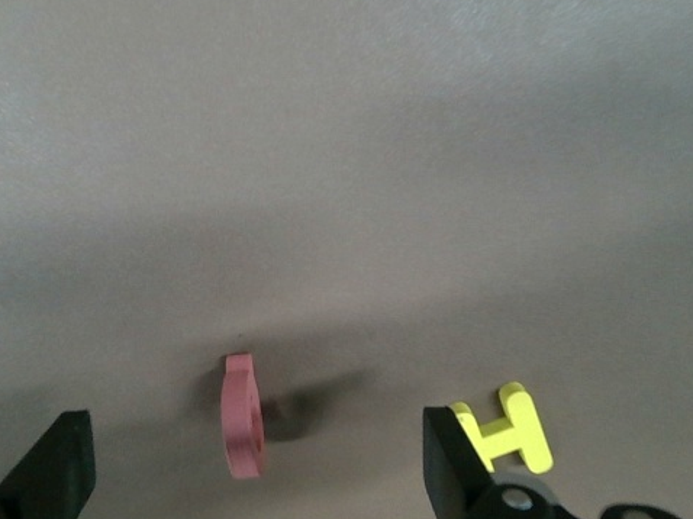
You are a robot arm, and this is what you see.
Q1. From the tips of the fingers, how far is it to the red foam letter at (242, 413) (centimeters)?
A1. 0.6 centimeters.

